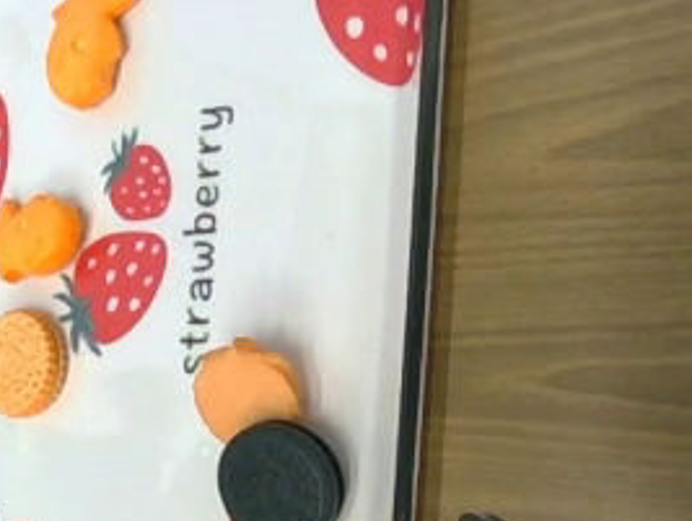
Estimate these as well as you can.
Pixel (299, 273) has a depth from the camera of 15 in.
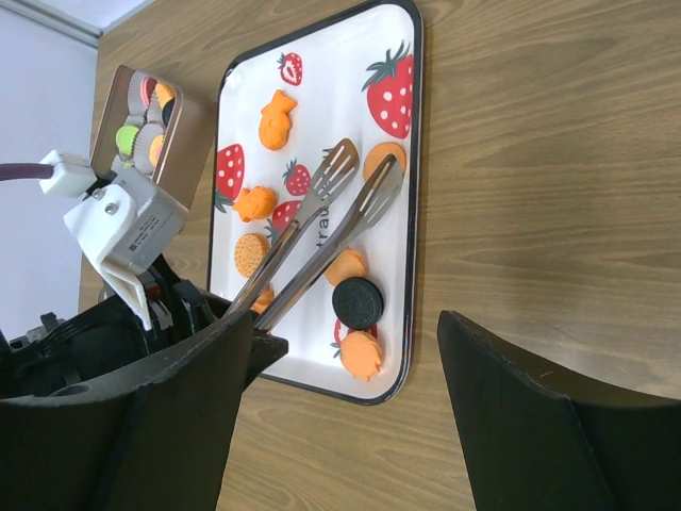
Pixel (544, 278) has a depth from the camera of 11 in.
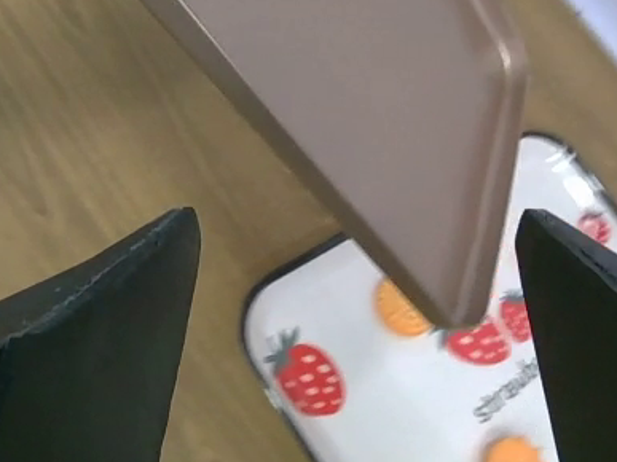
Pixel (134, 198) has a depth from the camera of 18 in.
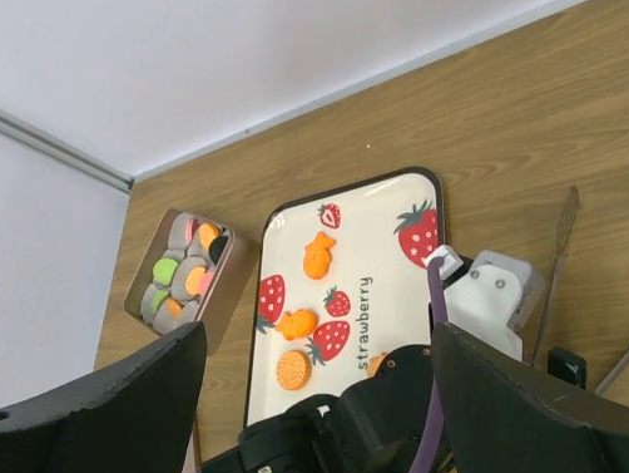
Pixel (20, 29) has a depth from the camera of 27 in.
